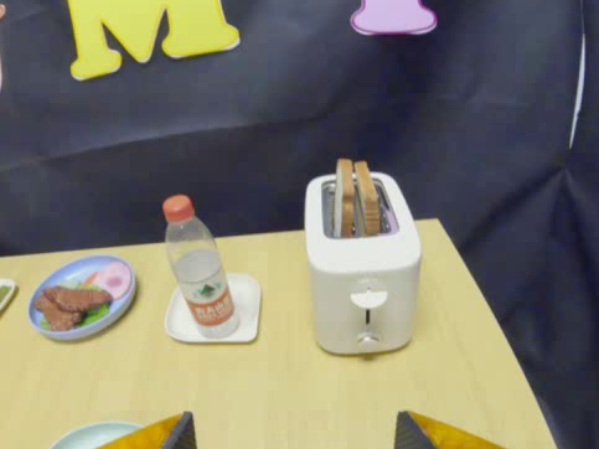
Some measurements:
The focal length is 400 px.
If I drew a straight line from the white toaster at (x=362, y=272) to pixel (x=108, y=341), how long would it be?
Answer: 40.1 cm.
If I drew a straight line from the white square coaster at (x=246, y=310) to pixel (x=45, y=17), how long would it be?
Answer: 77.2 cm.
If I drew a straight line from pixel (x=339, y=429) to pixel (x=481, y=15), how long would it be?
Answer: 83.4 cm.
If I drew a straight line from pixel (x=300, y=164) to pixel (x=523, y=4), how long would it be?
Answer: 62.0 cm.
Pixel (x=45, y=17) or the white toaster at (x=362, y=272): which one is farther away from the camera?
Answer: Pixel (x=45, y=17).
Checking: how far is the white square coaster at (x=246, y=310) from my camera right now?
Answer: 56.1 cm.
